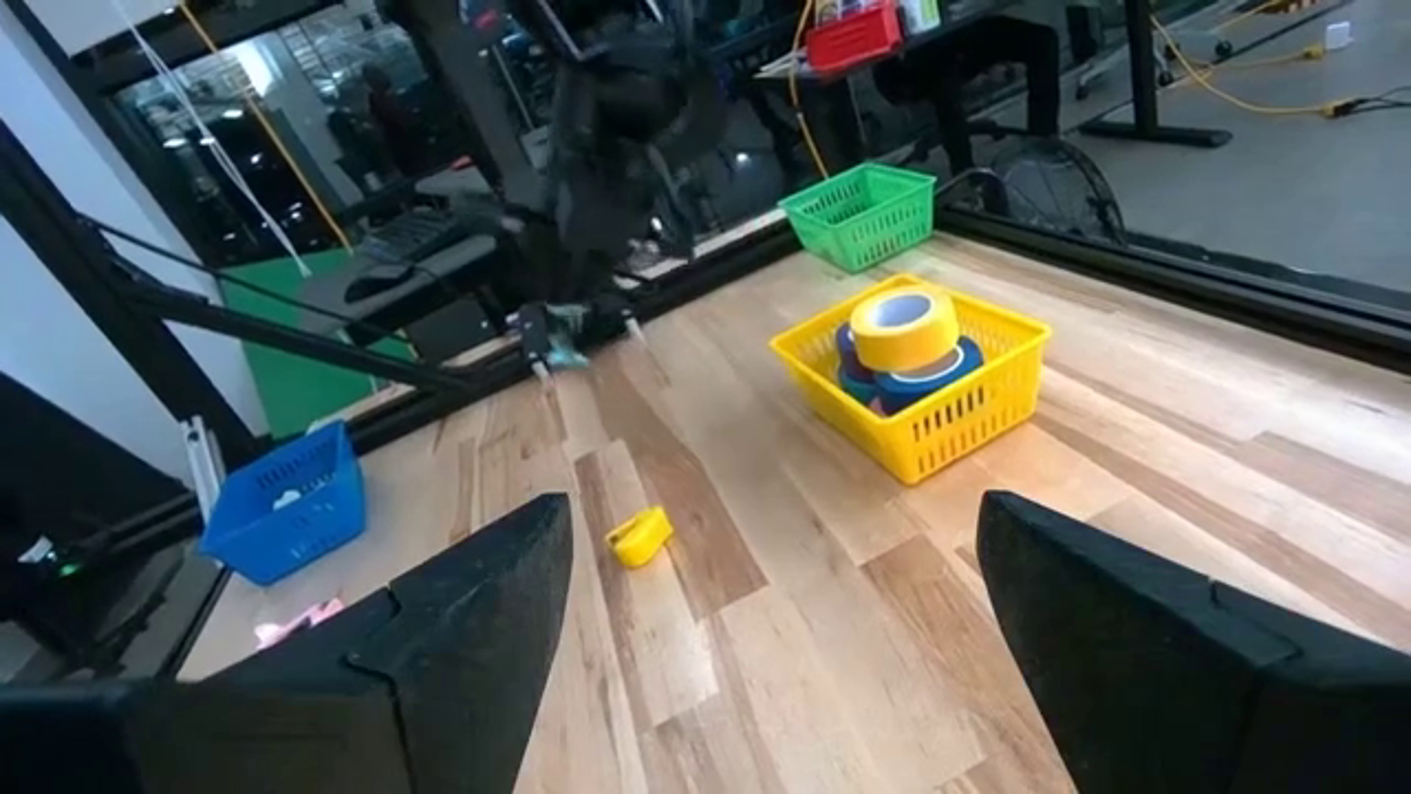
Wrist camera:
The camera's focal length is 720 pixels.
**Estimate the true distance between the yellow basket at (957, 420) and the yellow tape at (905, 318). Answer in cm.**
7.5 centimeters

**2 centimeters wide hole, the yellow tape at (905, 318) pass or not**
no

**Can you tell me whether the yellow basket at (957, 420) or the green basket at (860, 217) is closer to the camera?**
the yellow basket

